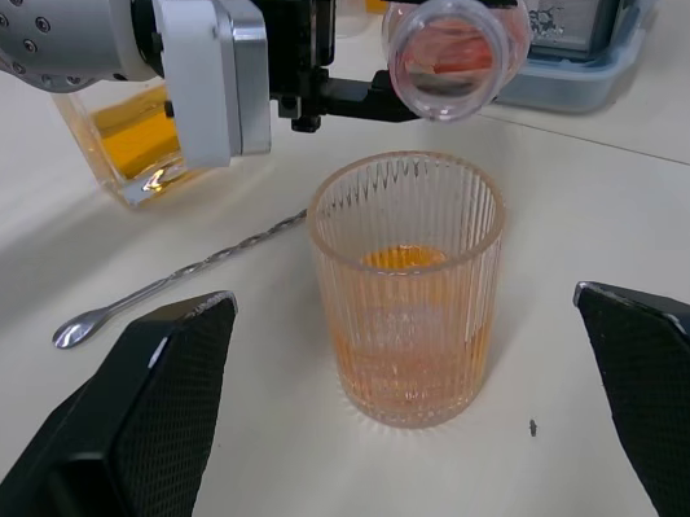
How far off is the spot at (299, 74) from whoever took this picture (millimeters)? roughly 197 mm
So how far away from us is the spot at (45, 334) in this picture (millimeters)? roughly 270 mm
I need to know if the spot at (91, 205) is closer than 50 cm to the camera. yes
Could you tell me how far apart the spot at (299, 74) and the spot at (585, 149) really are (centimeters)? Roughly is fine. roughly 23 cm
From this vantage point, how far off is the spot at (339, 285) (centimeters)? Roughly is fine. roughly 17 cm
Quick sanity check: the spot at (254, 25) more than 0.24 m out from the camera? no
